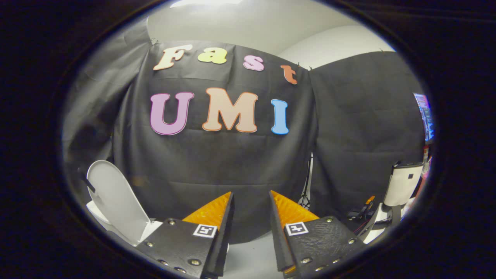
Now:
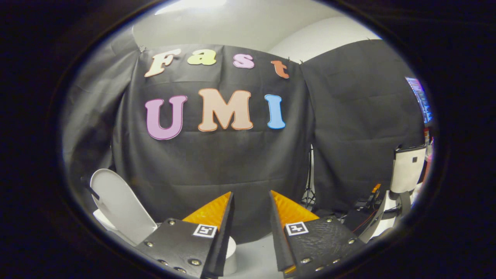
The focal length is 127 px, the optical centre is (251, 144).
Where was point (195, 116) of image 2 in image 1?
[200, 114]
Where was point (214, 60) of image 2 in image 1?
[224, 59]
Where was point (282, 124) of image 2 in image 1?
[286, 130]
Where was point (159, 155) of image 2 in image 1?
[159, 151]
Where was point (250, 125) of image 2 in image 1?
[254, 128]
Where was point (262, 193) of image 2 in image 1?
[259, 197]
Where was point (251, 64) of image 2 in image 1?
[260, 67]
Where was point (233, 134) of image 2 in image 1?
[236, 136]
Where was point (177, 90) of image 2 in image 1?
[185, 86]
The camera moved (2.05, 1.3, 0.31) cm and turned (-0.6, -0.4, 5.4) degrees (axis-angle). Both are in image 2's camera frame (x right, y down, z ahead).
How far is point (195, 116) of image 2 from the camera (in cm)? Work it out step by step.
Match in image 1: (200, 114)
Lens distortion: too large to triangulate
Estimated depth ≈ 70.1 cm
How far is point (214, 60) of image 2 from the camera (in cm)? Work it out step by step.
Match in image 1: (224, 59)
Lens distortion: too large to triangulate
Estimated depth ≈ 75.7 cm
